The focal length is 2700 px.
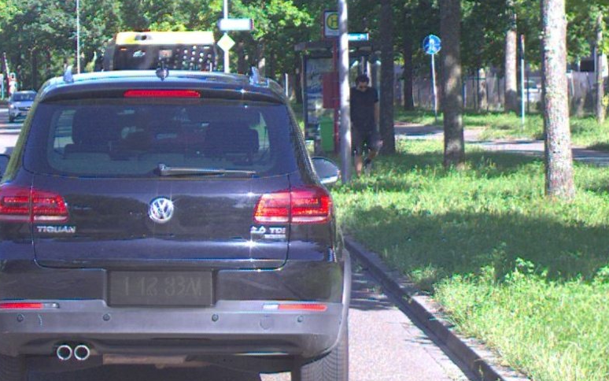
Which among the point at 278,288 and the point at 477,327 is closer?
the point at 278,288

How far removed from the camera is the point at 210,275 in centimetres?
1216

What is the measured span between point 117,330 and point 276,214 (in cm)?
89

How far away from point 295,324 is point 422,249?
39.4 feet

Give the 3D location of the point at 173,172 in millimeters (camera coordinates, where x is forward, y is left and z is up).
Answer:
(12036, 584, 80)

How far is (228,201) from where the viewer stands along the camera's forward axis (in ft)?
40.0

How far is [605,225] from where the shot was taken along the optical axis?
25.9m

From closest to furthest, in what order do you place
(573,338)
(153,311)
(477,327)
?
1. (153,311)
2. (573,338)
3. (477,327)

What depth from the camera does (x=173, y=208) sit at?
474 inches

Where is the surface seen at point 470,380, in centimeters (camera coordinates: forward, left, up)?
(1483, -91, -104)

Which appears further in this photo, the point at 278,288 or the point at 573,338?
the point at 573,338

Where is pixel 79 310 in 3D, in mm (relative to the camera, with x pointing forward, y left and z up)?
(12119, 1013, -537)

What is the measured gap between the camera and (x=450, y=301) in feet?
64.1

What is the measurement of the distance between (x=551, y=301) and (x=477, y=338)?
2.61ft

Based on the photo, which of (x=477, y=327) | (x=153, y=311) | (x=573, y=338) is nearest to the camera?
(x=153, y=311)

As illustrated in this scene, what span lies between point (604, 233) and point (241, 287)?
1319cm

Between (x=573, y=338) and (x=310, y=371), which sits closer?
(x=310, y=371)

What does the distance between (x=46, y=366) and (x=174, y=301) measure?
75cm

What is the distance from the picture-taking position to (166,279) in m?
12.0

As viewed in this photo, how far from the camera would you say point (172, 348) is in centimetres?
1213

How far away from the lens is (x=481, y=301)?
17.9m

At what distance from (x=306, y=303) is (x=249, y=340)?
31 centimetres

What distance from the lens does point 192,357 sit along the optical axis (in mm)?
12209
